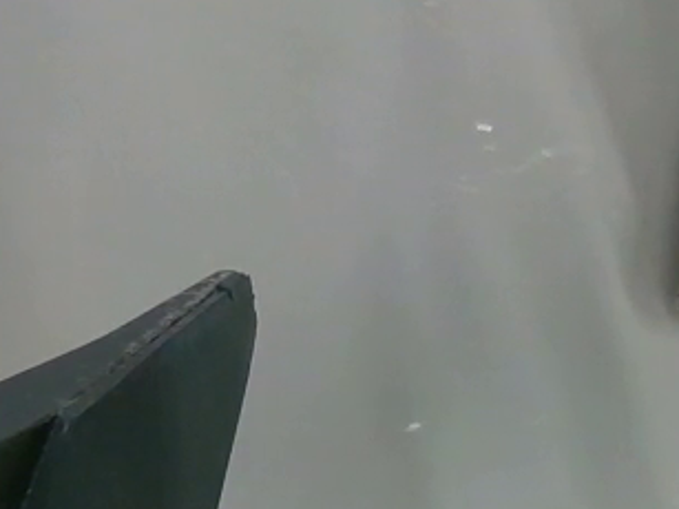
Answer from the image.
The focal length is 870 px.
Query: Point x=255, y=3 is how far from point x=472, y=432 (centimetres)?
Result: roughly 14.9cm
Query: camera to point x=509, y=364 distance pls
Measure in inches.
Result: About 9.9in.
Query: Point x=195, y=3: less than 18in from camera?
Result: Yes
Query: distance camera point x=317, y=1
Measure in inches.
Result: 10.9in or so.
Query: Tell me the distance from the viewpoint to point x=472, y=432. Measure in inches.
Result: That's 9.8in.
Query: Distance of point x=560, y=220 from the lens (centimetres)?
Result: Roughly 25.9cm.
